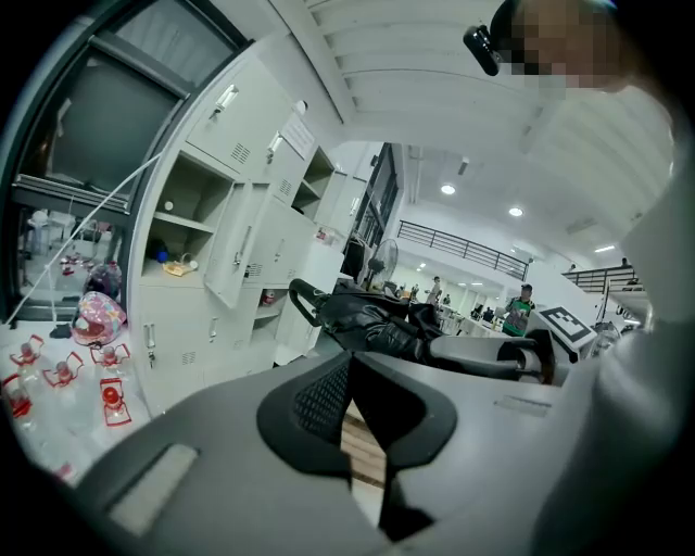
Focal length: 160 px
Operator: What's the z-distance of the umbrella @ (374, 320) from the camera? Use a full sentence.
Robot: Measured from the camera, the umbrella @ (374, 320) is 16.8 centimeters away.
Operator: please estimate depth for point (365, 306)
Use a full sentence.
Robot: The depth of point (365, 306) is 17.9 centimeters.
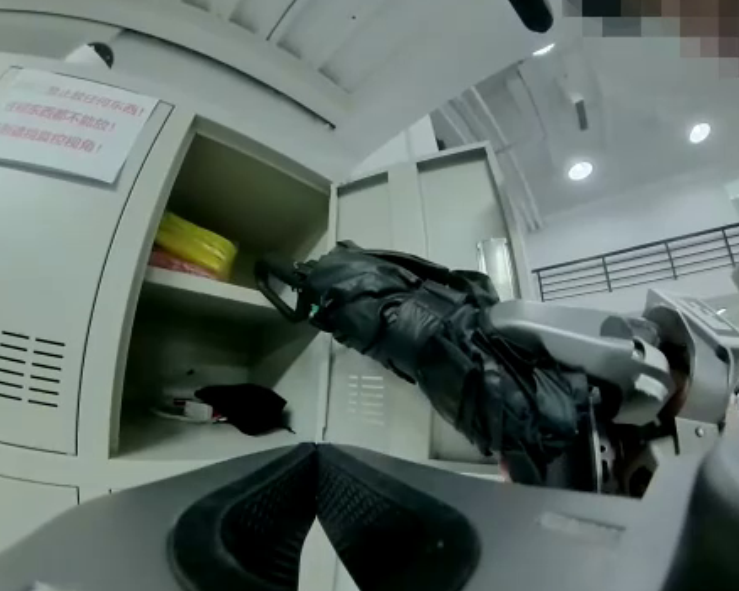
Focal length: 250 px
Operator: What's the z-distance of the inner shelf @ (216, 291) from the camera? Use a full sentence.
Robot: Measured from the camera, the inner shelf @ (216, 291) is 28.6 centimeters away.
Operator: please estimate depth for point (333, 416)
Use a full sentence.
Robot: The depth of point (333, 416) is 31.4 centimeters.
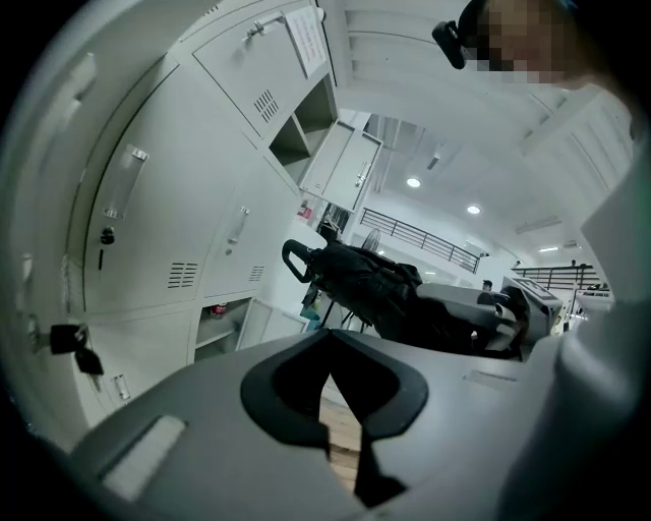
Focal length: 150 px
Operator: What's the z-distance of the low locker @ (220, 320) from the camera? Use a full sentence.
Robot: Measured from the camera, the low locker @ (220, 320) is 60.7 centimeters away.
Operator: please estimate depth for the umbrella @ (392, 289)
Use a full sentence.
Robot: The depth of the umbrella @ (392, 289) is 14.8 centimeters.
